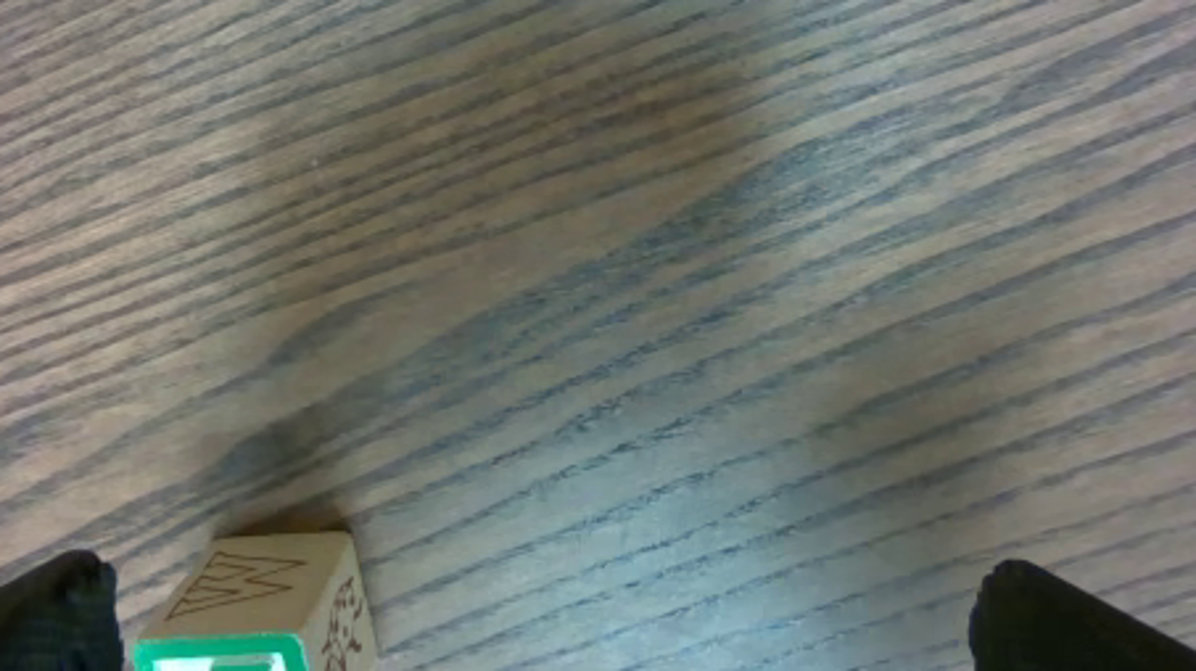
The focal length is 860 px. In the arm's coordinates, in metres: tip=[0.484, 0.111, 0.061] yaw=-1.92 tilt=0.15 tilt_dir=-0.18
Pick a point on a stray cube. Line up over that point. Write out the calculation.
Stray cube: at (260, 648)
Where the gripper would land: (576, 379)
Error right in the image ≈ -0.051 m
Error up in the image ≈ -0.037 m
Image right, in the arm's axes = (cos(yaw), sin(yaw)) = (cos(-1.92), sin(-1.92)) = (-0.342, -0.940)
Image up, in the arm's axes = (-sin(yaw), cos(yaw)) = (0.940, -0.342)
Move = error right × image right + error up × image up = -0.051 × (-0.342, -0.940) + (-0.037) × (0.940, -0.342) = (-0.017, 0.061) m
Target = tip + move = (0.484, 0.111) + (-0.017, 0.061) = (0.467, 0.172) m
Distance to move = √((-0.017)² + 0.061²) = 0.063 m
Already lined up (within 0.02 m)? 0.063 ≥ 0.02, so no
